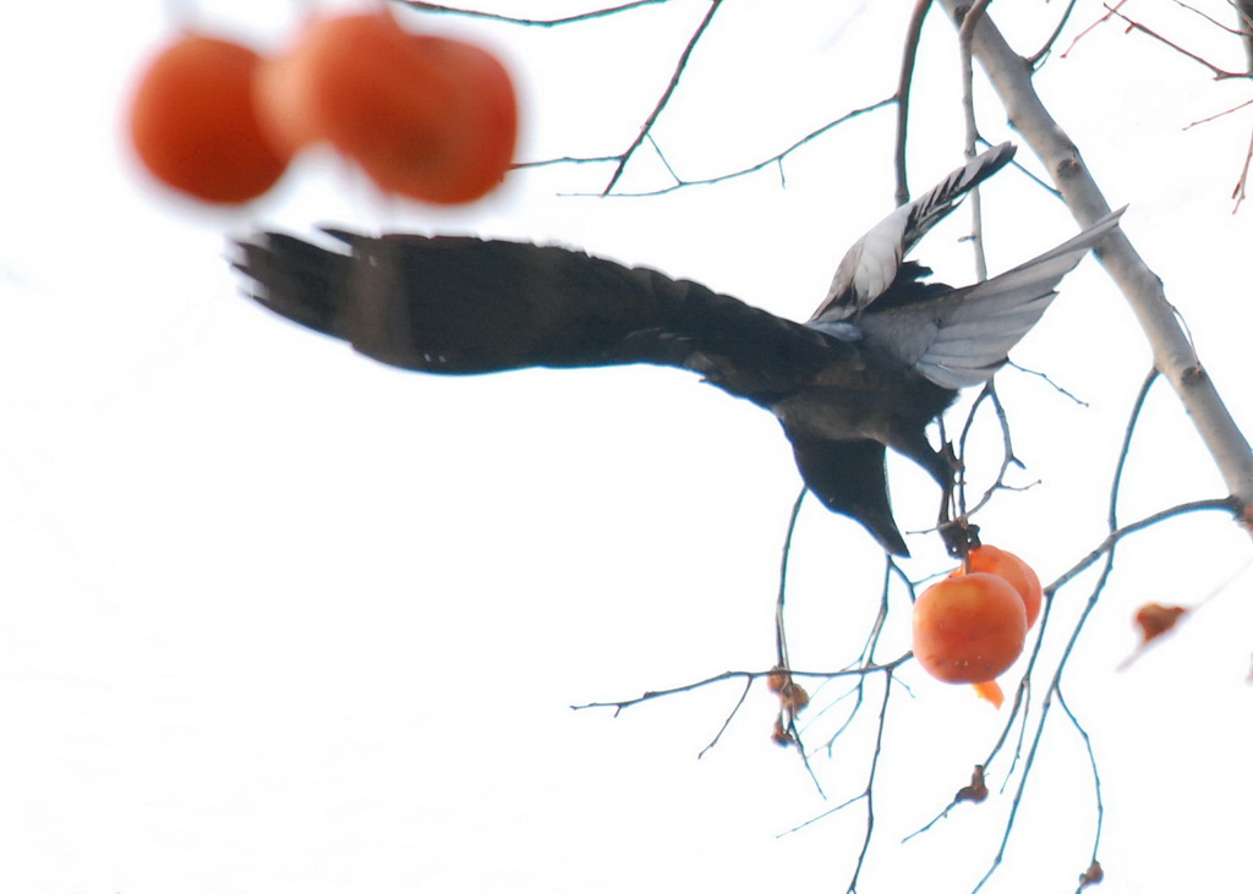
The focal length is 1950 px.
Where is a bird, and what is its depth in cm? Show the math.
Position in the image: (694, 324)
Edges: (244, 286), (1001, 356)
Span in pixels = √((1001 - 244)² + (356 - 286)²) = 760 px
True span ≈ 46.0 cm
Depth = focal length · true span / span in pixels = 1950 · 46.0 / 760 = 118.0 cm
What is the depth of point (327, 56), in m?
0.590
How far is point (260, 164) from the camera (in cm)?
61.4
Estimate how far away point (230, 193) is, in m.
0.612
